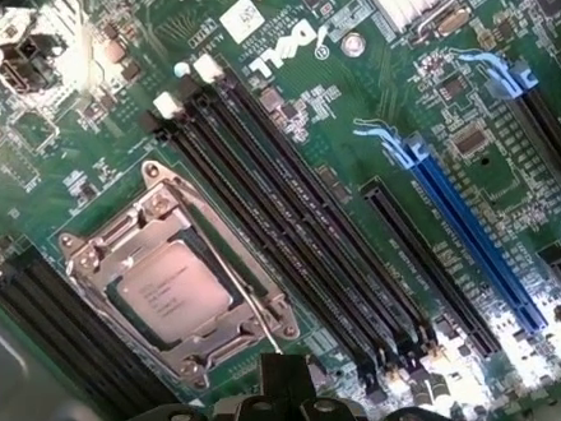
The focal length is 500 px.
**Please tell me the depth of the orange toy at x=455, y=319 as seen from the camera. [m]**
no orange toy visible

**Point to a socket, then give the depth in m.**
x=174, y=292, 0.218 m

